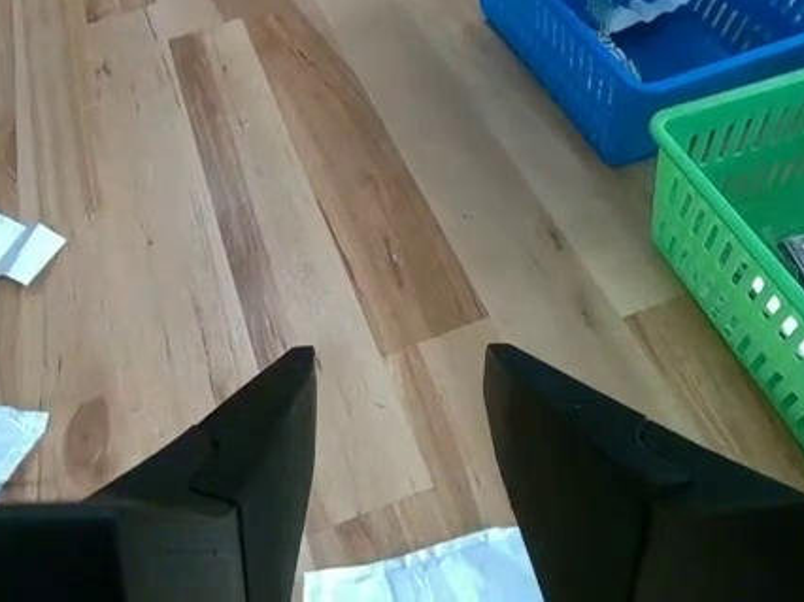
I need to know whether the white packet at (427, 570) is less than 5.6 cm from the hand's fingertips. Yes or no?
Answer:
no
